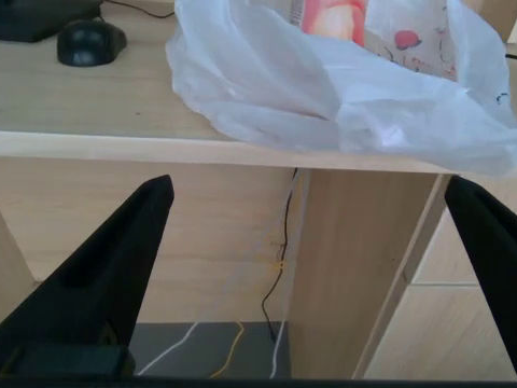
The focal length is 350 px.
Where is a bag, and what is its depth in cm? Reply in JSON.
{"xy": [374, 108], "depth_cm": 15.2}
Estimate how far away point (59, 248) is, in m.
0.92
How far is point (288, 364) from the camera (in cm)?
104.3
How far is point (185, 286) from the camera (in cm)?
103.4
